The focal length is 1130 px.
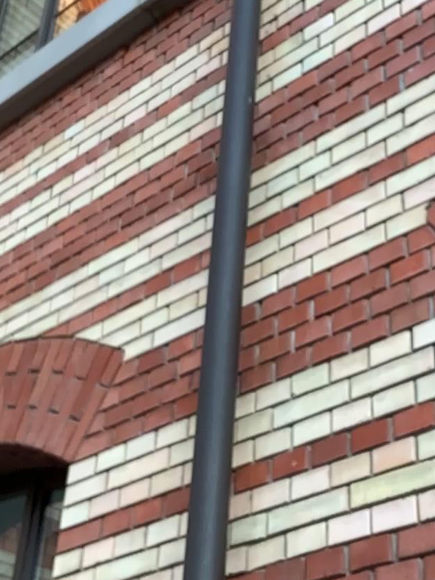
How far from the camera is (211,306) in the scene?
3.20 m

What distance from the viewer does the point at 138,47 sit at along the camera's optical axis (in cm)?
436

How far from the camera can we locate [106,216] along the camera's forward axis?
3973mm

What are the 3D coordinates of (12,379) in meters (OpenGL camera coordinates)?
(-0.71, -0.31, -3.98)

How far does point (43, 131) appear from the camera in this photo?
469cm

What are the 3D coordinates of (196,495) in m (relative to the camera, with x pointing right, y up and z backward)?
(-0.05, -0.54, -2.98)

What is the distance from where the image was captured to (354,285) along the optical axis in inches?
114

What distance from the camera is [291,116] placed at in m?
3.37

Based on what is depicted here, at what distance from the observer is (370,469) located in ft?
8.47

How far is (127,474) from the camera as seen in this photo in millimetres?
3240

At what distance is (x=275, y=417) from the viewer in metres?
2.91
